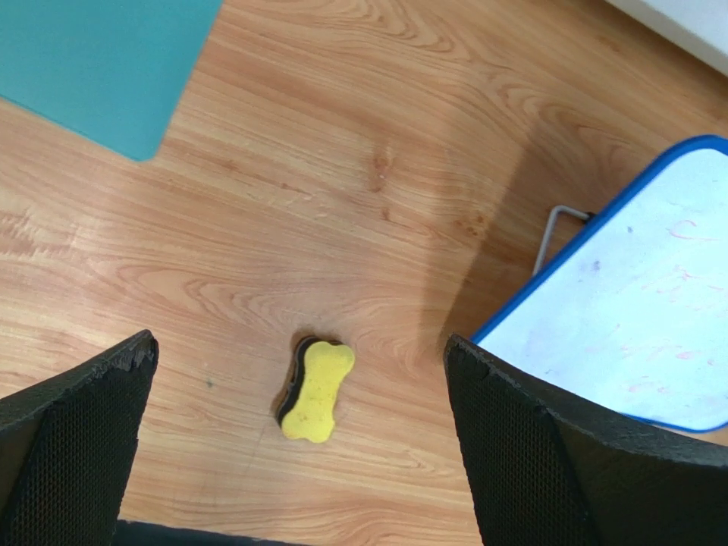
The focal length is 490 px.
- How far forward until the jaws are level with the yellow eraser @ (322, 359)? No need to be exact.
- 9 centimeters.
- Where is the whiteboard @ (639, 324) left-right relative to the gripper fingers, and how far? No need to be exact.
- Right: 23 centimeters.
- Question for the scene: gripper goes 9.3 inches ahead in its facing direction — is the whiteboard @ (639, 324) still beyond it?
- No.
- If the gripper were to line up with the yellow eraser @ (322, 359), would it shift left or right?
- Right.
